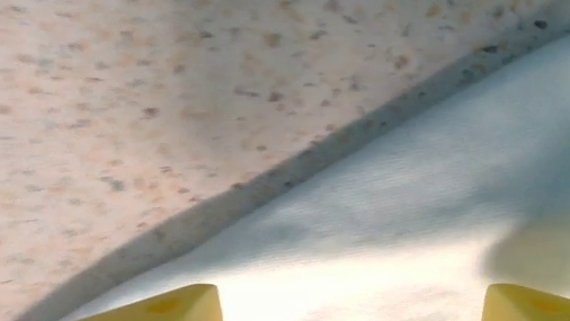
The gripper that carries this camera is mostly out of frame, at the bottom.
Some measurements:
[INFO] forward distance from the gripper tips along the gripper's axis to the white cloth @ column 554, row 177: 1cm
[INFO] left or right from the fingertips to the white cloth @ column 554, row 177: right
